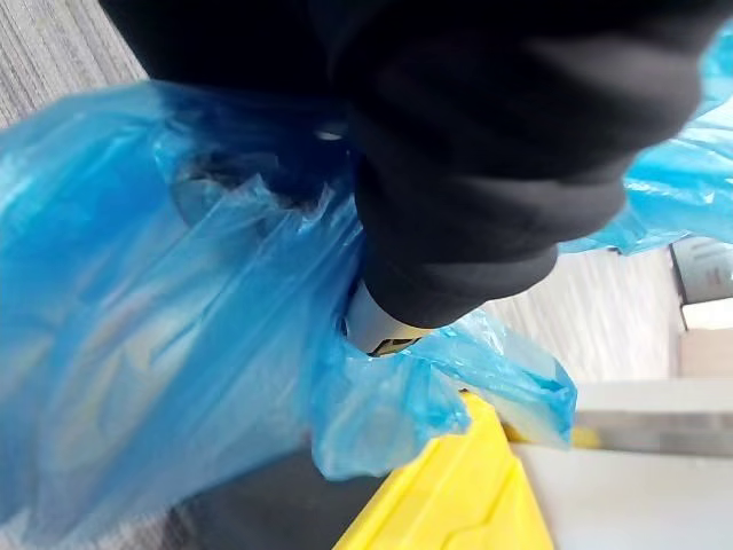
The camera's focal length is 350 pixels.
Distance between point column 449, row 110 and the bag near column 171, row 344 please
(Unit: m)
0.132 m
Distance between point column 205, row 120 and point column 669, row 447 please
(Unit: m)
0.504 m
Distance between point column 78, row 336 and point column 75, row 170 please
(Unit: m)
0.063 m
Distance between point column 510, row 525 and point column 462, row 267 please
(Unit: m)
0.422 m
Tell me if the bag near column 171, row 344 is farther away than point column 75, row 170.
yes
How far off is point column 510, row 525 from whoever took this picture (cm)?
37.8 cm
